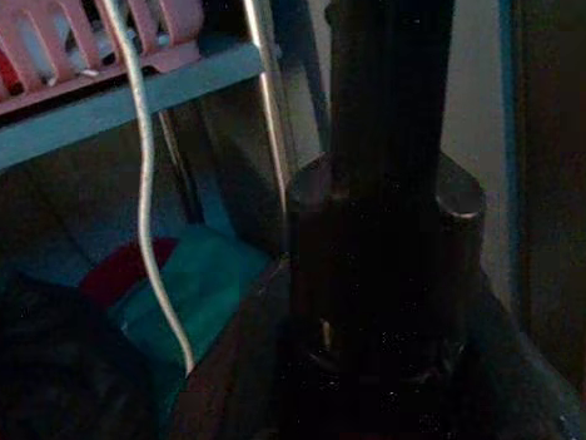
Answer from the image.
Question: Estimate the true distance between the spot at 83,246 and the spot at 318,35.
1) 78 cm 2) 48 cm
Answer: 2

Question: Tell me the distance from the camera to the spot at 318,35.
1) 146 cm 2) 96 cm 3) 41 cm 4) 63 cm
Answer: 3

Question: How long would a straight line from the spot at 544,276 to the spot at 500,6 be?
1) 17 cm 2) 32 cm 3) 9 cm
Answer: 1

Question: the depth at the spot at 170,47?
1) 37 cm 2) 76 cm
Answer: 1

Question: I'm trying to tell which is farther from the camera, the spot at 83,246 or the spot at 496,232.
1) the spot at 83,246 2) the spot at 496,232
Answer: 1

